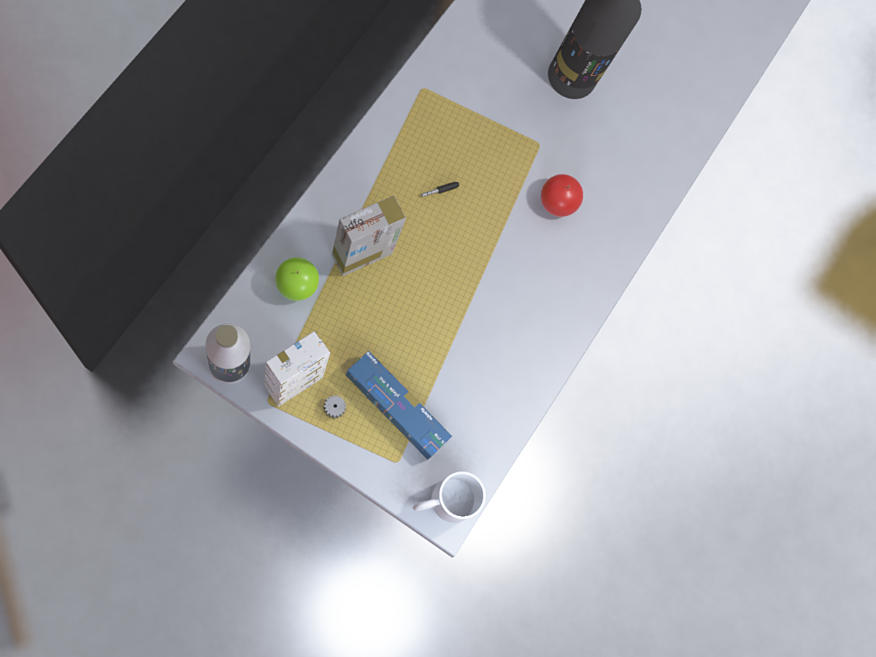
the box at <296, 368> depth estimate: 4.9 feet.
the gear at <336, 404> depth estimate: 5.5 feet.
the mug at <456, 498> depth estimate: 5.5 feet.
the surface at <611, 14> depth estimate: 5.4 feet.
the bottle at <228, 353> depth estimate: 5.0 feet.
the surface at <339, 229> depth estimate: 5.3 feet.
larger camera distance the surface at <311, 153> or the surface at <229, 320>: The surface at <311, 153>.
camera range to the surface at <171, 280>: 8.4 feet.
